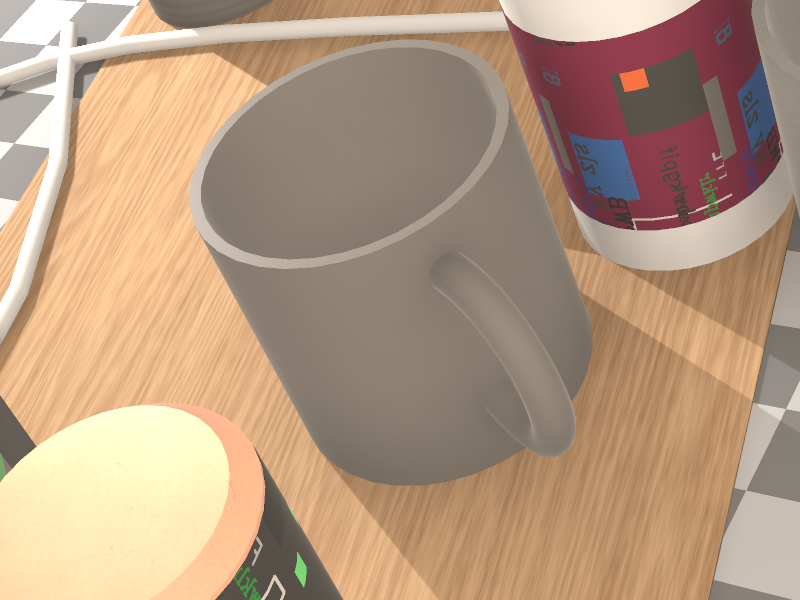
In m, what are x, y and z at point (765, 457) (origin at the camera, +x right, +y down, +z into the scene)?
(0.086, 0.037, 0.421)

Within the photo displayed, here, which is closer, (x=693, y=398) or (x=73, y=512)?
(x=73, y=512)

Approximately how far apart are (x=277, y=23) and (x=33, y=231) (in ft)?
0.36

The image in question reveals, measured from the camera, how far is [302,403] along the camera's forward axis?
1.467ft

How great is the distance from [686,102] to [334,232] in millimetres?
104

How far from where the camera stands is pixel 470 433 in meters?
0.44

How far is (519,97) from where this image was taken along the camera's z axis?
54.8cm

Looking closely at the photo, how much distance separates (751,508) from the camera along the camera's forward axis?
1.353ft

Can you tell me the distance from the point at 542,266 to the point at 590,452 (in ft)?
0.16

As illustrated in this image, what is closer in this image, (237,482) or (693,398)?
(237,482)

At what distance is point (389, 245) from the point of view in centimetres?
39.5

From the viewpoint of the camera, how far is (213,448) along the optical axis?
0.938ft

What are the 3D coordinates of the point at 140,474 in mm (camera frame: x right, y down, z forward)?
(-41, 28, 287)

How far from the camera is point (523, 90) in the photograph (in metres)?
0.55

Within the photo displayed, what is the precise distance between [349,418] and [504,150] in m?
0.08

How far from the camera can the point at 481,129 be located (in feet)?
1.49
